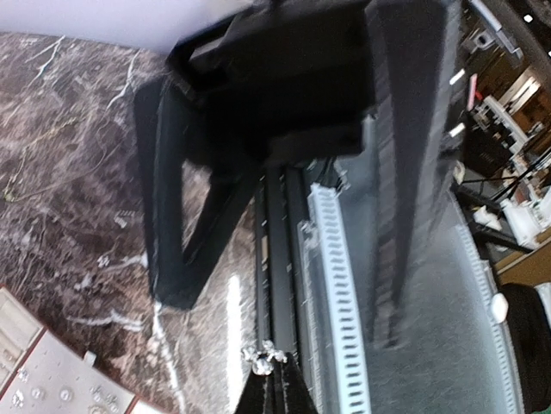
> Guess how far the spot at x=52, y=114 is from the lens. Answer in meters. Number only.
0.317
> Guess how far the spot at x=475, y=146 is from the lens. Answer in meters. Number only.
2.771
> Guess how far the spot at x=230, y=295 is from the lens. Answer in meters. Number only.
0.285
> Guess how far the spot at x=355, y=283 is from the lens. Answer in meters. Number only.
0.351
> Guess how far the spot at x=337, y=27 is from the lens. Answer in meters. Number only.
0.069
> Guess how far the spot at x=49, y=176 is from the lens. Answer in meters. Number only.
0.271
